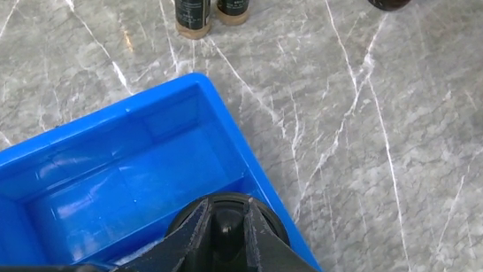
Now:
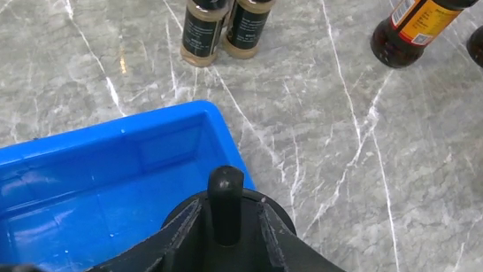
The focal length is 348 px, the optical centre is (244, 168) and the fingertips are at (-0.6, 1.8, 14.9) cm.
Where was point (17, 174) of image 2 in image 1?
[48, 158]
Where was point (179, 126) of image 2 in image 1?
[177, 99]
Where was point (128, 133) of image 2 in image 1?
[133, 111]
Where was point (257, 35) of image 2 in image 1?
[246, 0]
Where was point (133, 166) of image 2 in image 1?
[144, 138]
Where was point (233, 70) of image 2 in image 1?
[227, 37]
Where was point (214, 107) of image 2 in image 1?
[205, 78]
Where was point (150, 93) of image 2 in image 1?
[153, 71]
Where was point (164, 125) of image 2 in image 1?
[162, 100]
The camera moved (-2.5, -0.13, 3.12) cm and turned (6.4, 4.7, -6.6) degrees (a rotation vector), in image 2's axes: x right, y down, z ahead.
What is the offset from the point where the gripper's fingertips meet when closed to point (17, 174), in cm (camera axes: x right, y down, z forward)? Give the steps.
Same point in image 1: (48, 158)
Lens distortion: small
Corrected for the turn = (48, 158) rotated by (-6.4, -4.7, 6.6) degrees = (9, 172)
Shift in x = 9 − 17 = -8 px, too small to triangulate
Depth by eye ≈ 21.9 cm
Right of the camera ≈ -14.5 cm
Down from the camera ≈ 0.3 cm
Offset = (right, down, depth) − fingertips = (-14.5, 0.3, 21.9) − (-0.6, 1.8, 14.9) = (-13.9, -1.5, 7.0) cm
Between the fingers? no
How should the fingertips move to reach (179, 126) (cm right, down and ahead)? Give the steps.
Same point in image 1: (177, 99)
Lens distortion: small
Corrected for the turn = (177, 99) rotated by (-6.4, -4.7, 6.6) degrees = (155, 129)
Shift in x = 155 − 179 = -24 px
Pixels from centre = 155 − 244 = -89 px
Depth = (focal length × move right − pixels from centre × move ahead) ÷ shift = (348 × (-2.5) − (-89) × 3.12) ÷ (-24) = (-870 − (-277.68)) ÷ (-24) = -592.32 ÷ (-24) = 24.7 cm
Right of the camera = (x − centre x) × depth ÷ focal length = (179 − 244) × 24.7 ÷ 348 = -4.6 cm
Down from the camera = (y − centre y) × depth ÷ focal length = (126 − 168) × 24.7 ÷ 348 = -3.0 cm
Offset = (right, down, depth) − fingertips = (-4.6, -3.0, 24.7) − (-0.6, 1.8, 14.9) = (-4.0, -4.8, 9.8) cm
Between the fingers? no
